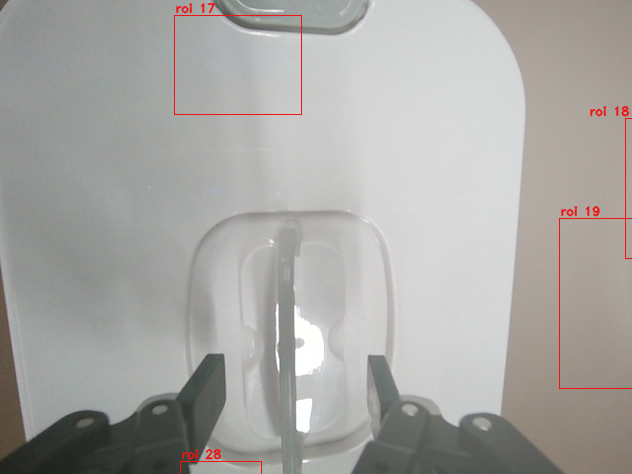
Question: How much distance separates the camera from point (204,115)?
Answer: 15.5 centimetres.

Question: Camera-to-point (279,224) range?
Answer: 17.2 centimetres.

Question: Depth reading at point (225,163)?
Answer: 16.0 centimetres.

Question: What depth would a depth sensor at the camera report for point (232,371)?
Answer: 18.1 centimetres.

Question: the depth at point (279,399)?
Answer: 19.0 centimetres.

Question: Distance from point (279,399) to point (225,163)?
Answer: 11.7 centimetres.

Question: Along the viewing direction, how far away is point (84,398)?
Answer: 17.1 centimetres.

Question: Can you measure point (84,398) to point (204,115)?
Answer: 13.7 centimetres.

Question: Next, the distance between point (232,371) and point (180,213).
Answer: 7.8 centimetres.

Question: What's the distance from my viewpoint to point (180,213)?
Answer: 16.2 centimetres.

